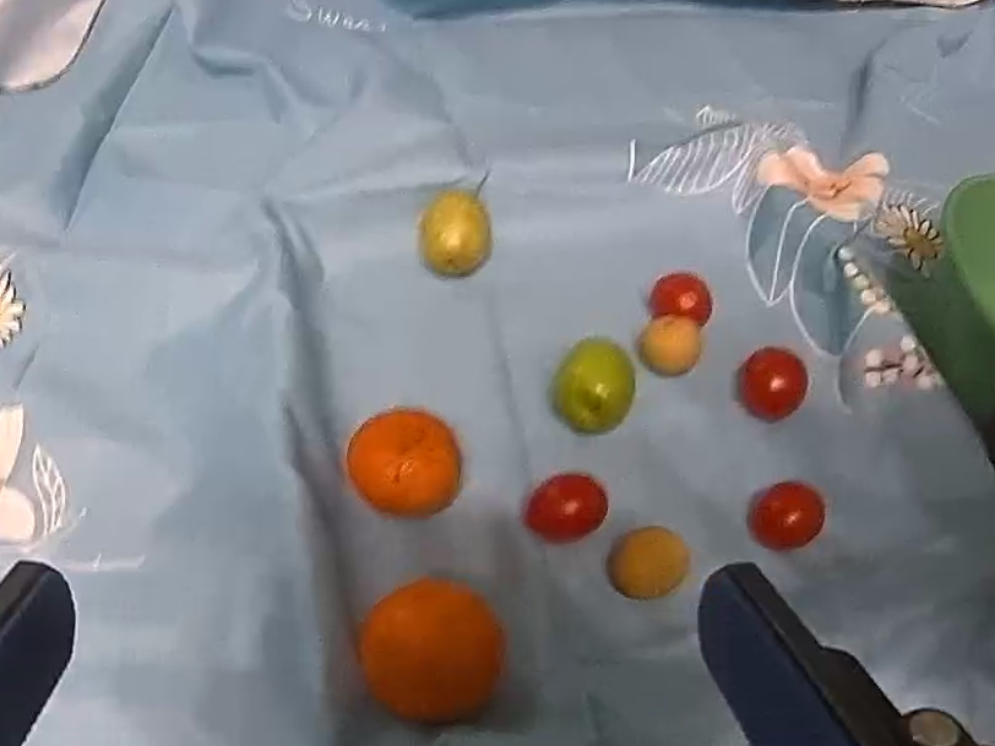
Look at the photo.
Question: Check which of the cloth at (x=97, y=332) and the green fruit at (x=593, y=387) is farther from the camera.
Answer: cloth

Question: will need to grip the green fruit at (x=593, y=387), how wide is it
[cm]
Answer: 3.2

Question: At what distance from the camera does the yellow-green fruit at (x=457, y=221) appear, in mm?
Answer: 352

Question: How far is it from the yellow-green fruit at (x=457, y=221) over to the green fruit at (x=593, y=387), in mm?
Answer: 112

